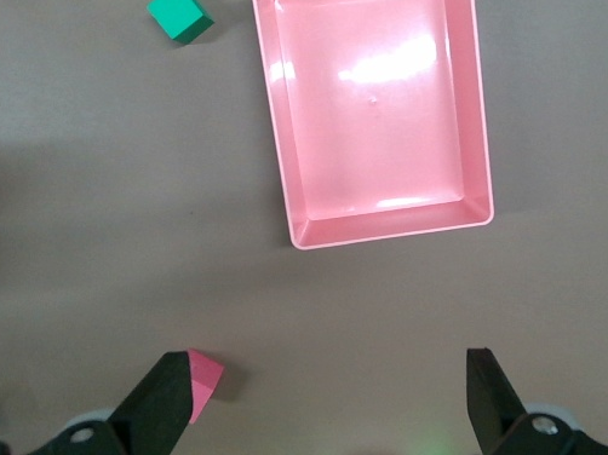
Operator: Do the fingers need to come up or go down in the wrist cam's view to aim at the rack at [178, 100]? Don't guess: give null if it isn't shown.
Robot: null
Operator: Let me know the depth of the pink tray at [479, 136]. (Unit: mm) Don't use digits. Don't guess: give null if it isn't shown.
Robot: five hundred fifty-four millimetres
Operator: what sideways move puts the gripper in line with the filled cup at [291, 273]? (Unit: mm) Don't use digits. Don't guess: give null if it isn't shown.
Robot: null
